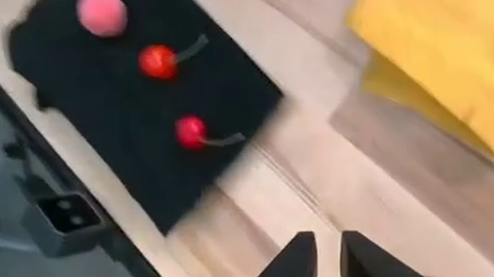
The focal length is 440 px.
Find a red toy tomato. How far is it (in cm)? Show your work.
Pixel: (157, 58)
Edges: (139, 62), (176, 62)
Size in the image = 176 - 139 = 37 px
Actual size ≈ 2.7 cm
Depth = focal length · actual size / size in the image = 440 · 2.7 / 37 = 32.1 cm
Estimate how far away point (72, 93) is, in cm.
35.6
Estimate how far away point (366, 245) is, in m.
0.10
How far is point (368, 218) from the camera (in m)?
0.28
